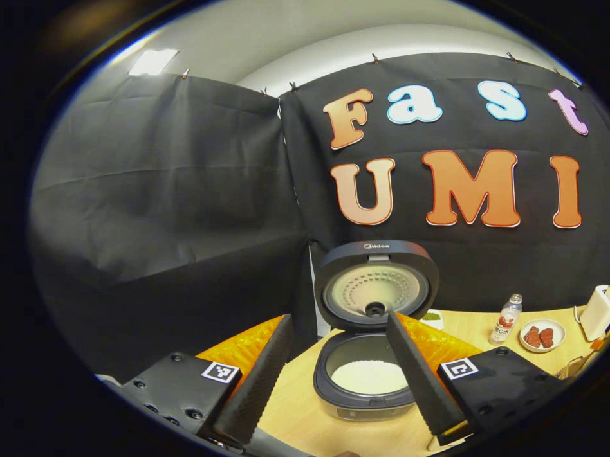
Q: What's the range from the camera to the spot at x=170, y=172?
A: ~63.5 cm
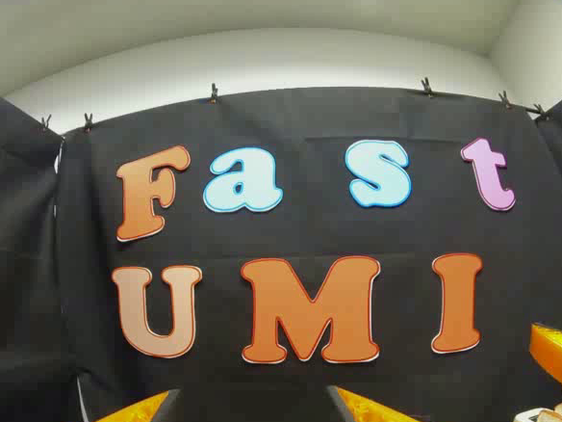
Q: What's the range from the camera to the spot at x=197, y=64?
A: ~133.1 cm
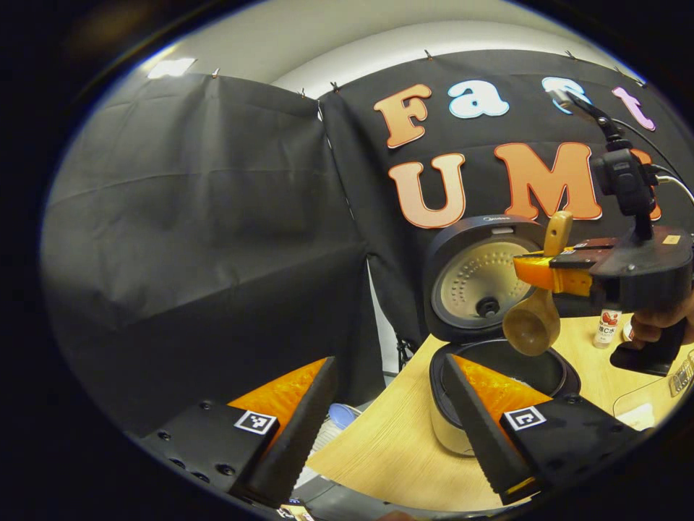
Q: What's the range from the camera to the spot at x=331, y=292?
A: ~89.5 cm
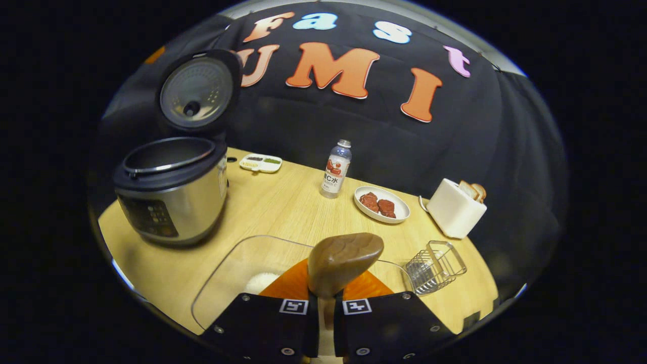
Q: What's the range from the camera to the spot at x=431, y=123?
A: ~56.8 cm
